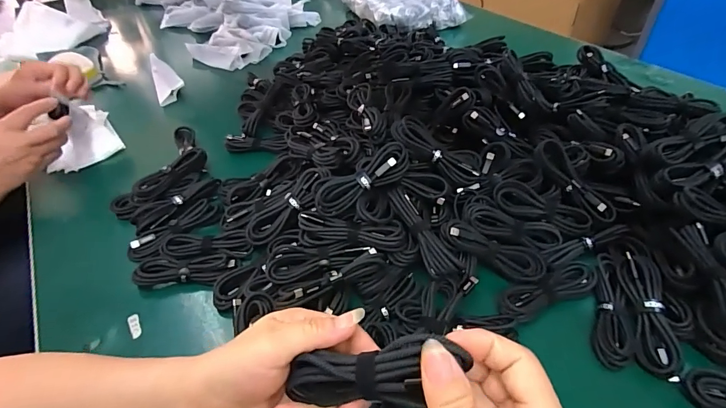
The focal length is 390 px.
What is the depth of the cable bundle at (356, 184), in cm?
43.1
